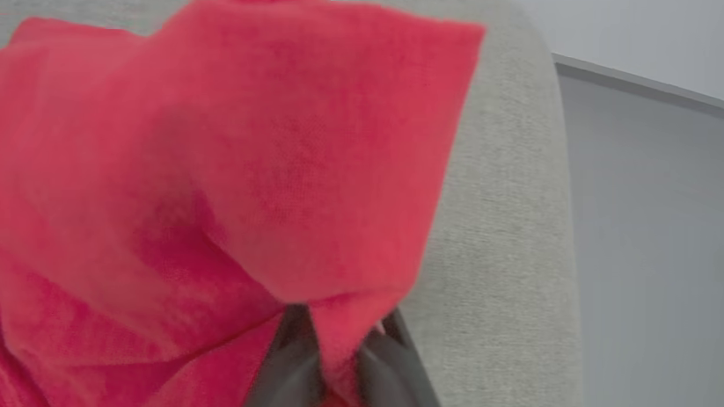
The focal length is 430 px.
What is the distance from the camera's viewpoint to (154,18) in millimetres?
249

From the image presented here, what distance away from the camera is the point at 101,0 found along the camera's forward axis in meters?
0.242

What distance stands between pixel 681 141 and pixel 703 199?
11.7 centimetres

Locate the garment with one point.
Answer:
(136, 222)

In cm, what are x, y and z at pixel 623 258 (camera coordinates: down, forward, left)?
(9.0, 74.1, -43.0)

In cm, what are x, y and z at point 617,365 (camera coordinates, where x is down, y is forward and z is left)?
(24.4, 67.4, -38.4)

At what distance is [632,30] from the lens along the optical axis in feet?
2.249

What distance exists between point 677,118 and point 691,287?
1.107 ft

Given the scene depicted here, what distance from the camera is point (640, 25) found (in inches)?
26.60

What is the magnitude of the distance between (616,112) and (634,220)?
21.2cm

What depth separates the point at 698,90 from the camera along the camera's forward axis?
83.4cm

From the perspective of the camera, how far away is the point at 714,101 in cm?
86.1

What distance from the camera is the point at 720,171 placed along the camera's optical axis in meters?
0.853

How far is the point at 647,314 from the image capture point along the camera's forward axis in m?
0.716
